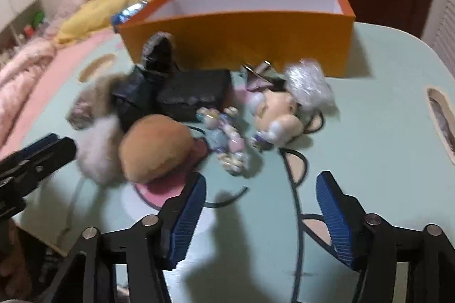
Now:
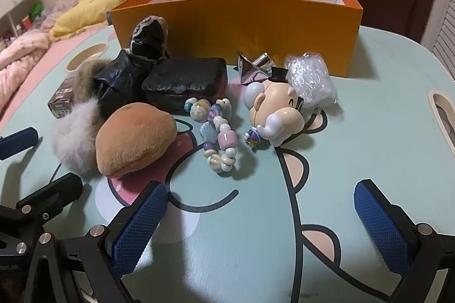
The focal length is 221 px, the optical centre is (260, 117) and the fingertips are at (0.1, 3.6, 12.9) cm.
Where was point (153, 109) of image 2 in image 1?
[169, 120]
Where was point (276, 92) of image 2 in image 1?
[277, 102]
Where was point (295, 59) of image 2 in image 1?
[293, 67]
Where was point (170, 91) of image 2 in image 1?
[184, 103]
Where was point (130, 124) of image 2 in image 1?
[152, 136]
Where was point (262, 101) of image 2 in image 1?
[265, 110]
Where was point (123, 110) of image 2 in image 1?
[144, 124]
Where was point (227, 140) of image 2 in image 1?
[237, 146]
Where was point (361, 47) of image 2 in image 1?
[358, 46]
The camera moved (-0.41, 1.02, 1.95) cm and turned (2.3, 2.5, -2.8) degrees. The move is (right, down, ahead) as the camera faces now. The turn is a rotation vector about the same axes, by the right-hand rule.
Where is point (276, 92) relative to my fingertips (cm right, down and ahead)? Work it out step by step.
Same point in image 1: (277, 102)
Lens distortion: small
With the camera's turn undone = (277, 102) rotated by (-2.3, -2.5, 2.8) degrees = (268, 112)
Shift in y = 112 - 92 = 20 px
Pixels from centre = 112 - 117 = -5 px
Depth = (focal length · move down - pixels from centre · move ahead) / shift = (221 · 1.02 - (-5) · 1.95) / 20 = (225.42 - (-9.75)) / 20 = 235.17 / 20 = 11.8 cm
Right of the camera = (x - centre x) · depth / focal length = (276 - 260) · 11.8 / 221 = 0.9 cm
Down from the camera = (y - centre y) · depth / focal length = (92 - 117) · 11.8 / 221 = -1.3 cm
Offset = (right, down, depth) - fingertips = (0.9, -1.3, 11.8) - (0.1, 3.6, 12.9) = (0.8, -4.9, -1.1) cm
Between the fingers? no
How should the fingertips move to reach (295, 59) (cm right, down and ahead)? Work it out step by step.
Same point in image 1: (293, 67)
Lens distortion: small
With the camera's turn undone = (293, 67) rotated by (-2.3, -2.5, 2.8) degrees = (285, 78)
Shift in y = 78 - 59 = 19 px
Pixels from centre = 78 - 117 = -39 px
Depth = (focal length · move down - pixels from centre · move ahead) / shift = (221 · 1.02 - (-39) · 1.95) / 19 = (225.42 - (-76.05)) / 19 = 301.47 / 19 = 15.9 cm
Right of the camera ≈ 2.6 cm
Down from the camera ≈ -4.3 cm
Offset = (right, down, depth) - fingertips = (2.6, -4.3, 15.9) - (0.1, 3.6, 12.9) = (2.5, -7.9, 3.0) cm
Between the fingers? no
